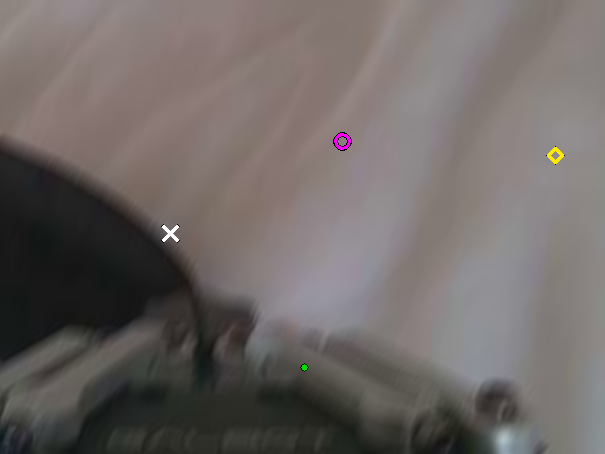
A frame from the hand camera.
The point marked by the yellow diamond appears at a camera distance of 0.255 m.
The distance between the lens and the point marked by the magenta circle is 0.287 m.
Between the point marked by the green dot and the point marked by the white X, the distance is 0.138 m.
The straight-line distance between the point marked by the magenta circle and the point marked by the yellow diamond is 0.068 m.
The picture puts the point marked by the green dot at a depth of 0.158 m.
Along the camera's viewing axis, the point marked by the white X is 0.285 m out.
